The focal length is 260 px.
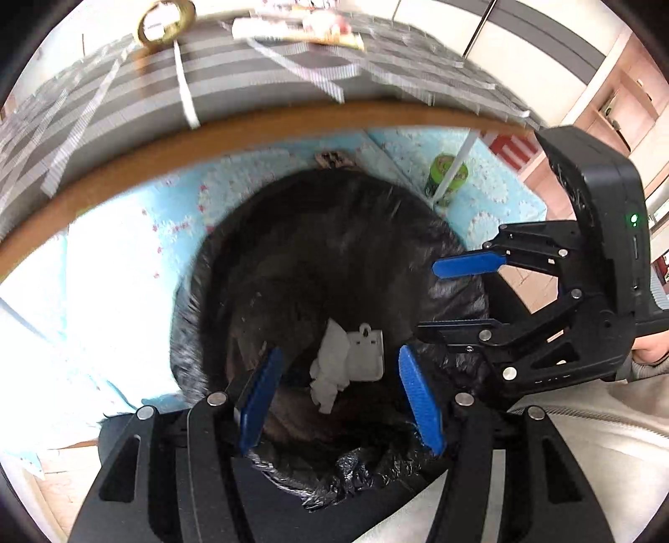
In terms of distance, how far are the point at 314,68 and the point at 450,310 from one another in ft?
0.74

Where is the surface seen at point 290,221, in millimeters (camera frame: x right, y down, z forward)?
(-40, -51, 196)

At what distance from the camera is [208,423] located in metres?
0.06

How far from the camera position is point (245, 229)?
0.521 feet

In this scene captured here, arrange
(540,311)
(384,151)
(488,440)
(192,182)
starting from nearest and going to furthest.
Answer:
1. (488,440)
2. (540,311)
3. (192,182)
4. (384,151)

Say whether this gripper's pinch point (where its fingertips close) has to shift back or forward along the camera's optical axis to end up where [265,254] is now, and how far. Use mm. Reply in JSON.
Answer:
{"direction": "forward", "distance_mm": 80}

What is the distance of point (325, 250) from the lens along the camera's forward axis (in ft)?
0.78

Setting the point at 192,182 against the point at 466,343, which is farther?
the point at 192,182

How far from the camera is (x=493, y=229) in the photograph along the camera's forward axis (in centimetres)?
49.9

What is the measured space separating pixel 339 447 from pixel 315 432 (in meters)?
0.05

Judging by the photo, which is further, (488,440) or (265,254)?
(265,254)

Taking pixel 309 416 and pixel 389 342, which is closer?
pixel 309 416

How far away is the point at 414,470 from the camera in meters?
0.14

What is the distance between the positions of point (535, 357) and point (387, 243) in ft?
0.55

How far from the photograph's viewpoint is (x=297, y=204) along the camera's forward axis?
18.4cm

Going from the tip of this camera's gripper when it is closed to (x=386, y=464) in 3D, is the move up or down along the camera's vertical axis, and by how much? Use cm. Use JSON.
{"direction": "down", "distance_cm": 8.8}

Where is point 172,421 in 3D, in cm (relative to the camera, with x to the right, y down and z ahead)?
(-5.9, 4.7, 6.6)

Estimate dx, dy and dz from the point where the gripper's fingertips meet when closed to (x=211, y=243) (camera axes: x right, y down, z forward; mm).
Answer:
(-77, -60, 8)

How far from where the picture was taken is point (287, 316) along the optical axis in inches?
11.44

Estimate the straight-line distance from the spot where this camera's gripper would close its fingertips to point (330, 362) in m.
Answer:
0.17

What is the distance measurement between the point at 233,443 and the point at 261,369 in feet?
0.12

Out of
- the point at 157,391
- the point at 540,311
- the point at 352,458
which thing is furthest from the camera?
the point at 157,391

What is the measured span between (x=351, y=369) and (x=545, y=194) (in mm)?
2011

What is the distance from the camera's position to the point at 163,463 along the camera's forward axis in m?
0.05

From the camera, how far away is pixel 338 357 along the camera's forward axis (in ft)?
0.96

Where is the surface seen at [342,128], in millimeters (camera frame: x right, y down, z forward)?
(1, -58, 82)

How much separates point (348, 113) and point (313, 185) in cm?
10.4
